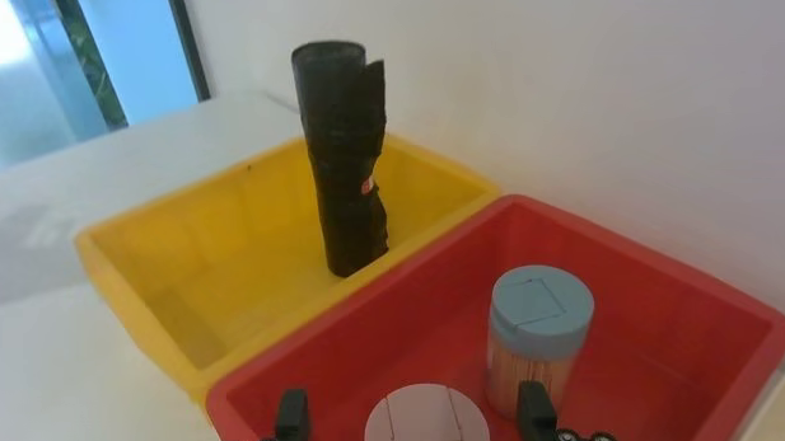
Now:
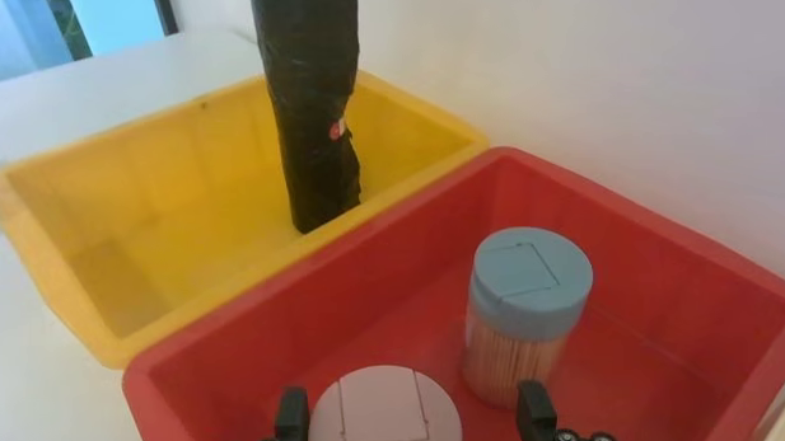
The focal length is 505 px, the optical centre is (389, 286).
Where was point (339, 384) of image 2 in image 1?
[386, 400]
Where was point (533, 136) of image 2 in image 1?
[539, 183]
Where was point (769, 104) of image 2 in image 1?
[737, 153]
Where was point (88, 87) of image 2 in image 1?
[138, 151]
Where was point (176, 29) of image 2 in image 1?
[209, 95]
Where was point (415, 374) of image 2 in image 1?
[449, 390]
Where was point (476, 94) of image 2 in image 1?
[486, 147]
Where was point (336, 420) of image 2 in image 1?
[386, 428]
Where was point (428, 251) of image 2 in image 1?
[450, 287]
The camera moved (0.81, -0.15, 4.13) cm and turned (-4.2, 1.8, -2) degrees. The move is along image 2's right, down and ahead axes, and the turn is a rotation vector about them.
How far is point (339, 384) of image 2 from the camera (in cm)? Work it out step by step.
In image 1: (386, 400)
Lens distortion: small
With the camera's turn undone = (386, 400) rotated by (4.2, -1.8, 2) degrees = (367, 361)
Disparity in x = 367 - 339 = 28 px
Pixels from centre = 367 - 389 = -22 px
Depth = (focal length · move right - pixels from centre · move ahead) / disparity = (505 · 0.81 - (-22) · 4.13) / 28 = (409.05 - (-90.86)) / 28 = 499.91 / 28 = 17.9 cm
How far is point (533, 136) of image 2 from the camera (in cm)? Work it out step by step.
In image 1: (539, 183)
Lens distortion: small
With the camera's turn undone = (539, 183) rotated by (4.2, -1.8, 2) degrees = (529, 150)
Disparity in y = 150 - 136 = 14 px
Pixels from centre = 150 - 286 = -136 px
Depth = (focal length · move down - pixels from centre · move ahead) / disparity = (505 · (-0.15) - (-136) · 4.13) / 14 = (-75.75 - (-561.68)) / 14 = 485.93 / 14 = 34.7 cm
